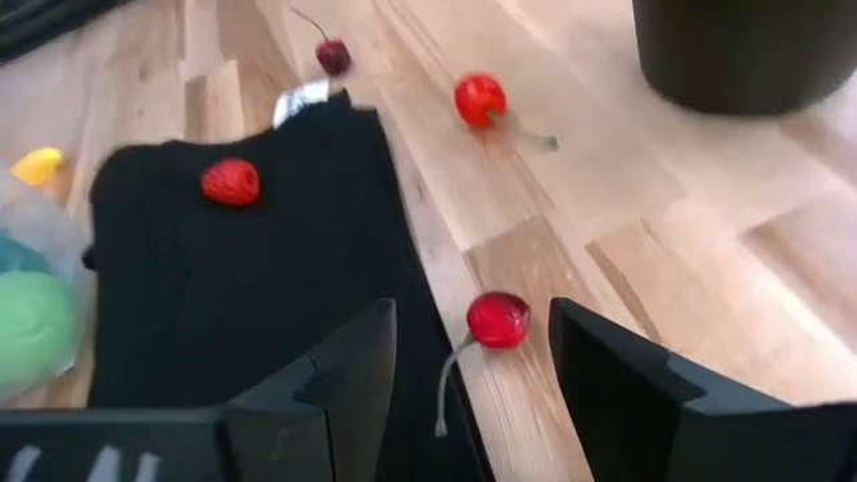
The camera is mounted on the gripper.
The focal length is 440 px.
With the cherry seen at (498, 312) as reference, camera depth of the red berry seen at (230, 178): farther.
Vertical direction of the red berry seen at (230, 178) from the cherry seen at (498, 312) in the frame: up
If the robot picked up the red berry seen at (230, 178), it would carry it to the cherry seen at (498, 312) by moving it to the right in the frame.
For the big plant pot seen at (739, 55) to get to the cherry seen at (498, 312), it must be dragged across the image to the left.
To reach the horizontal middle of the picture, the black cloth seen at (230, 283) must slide right.
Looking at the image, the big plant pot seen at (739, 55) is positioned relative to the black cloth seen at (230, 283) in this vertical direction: up.
